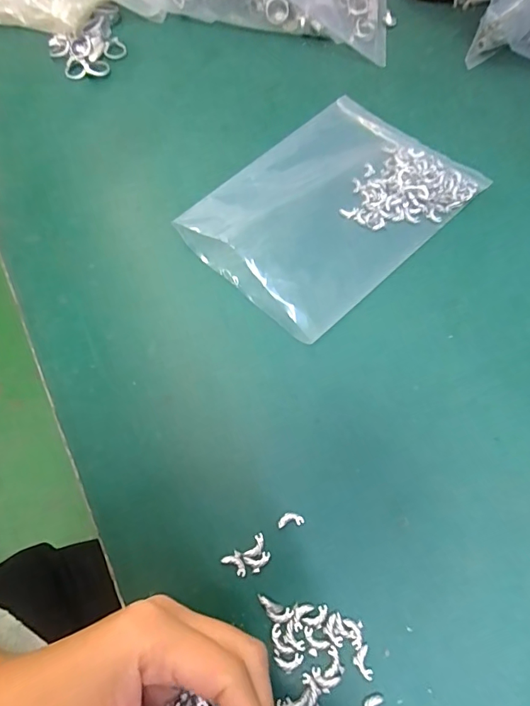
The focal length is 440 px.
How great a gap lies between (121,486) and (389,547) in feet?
0.518

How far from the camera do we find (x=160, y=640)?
6.41 inches

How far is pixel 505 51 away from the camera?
38.4cm

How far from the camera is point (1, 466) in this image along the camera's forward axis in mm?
1003

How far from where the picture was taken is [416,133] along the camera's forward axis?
1.168ft

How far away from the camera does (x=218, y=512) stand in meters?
0.253

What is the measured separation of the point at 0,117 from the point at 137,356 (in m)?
0.284

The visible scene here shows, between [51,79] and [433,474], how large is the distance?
0.467m

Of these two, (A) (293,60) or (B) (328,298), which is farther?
(A) (293,60)

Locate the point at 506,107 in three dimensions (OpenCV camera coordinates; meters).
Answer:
(0.201, -0.205, 0.366)

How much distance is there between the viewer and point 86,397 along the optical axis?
28.5cm

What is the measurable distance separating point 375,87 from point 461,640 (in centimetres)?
40.5

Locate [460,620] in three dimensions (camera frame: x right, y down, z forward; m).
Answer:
(0.102, 0.139, 0.229)

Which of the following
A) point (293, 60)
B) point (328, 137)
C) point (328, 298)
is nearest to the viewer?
point (328, 298)

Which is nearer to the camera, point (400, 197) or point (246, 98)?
point (400, 197)

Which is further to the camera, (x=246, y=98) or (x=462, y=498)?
(x=246, y=98)

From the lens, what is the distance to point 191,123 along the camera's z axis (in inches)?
14.88

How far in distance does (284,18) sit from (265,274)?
0.985 ft

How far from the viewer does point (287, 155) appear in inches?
13.58

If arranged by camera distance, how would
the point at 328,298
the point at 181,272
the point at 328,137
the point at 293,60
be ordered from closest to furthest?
the point at 328,298 < the point at 181,272 < the point at 328,137 < the point at 293,60

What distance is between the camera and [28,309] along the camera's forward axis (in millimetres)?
309

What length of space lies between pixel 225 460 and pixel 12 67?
0.437 metres

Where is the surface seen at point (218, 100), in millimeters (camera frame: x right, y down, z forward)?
(-41, -223, 389)
